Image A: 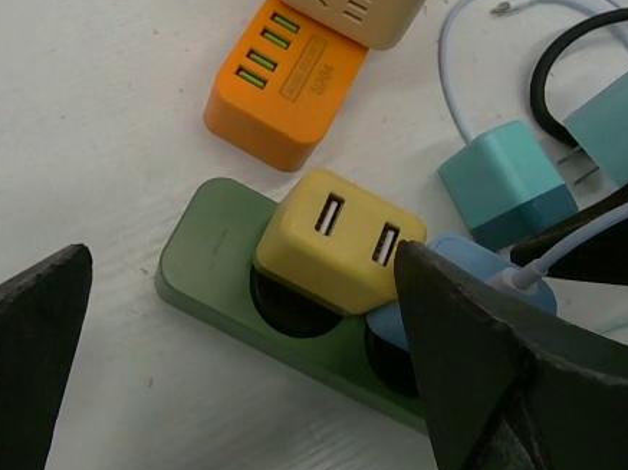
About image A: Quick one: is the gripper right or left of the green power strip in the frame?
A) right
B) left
A)
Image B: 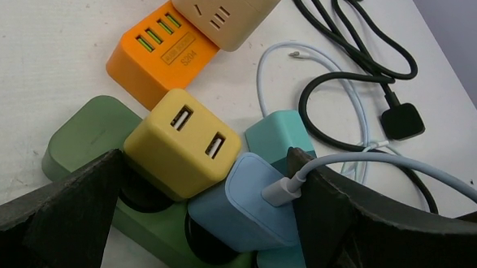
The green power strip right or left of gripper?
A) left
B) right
A)
